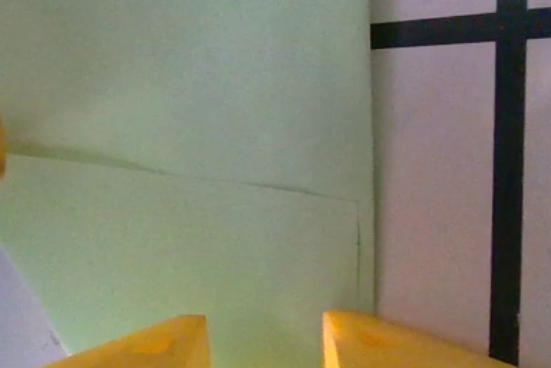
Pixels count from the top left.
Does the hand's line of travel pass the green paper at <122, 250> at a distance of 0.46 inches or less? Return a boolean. False
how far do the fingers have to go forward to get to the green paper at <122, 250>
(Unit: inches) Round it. 1 inch
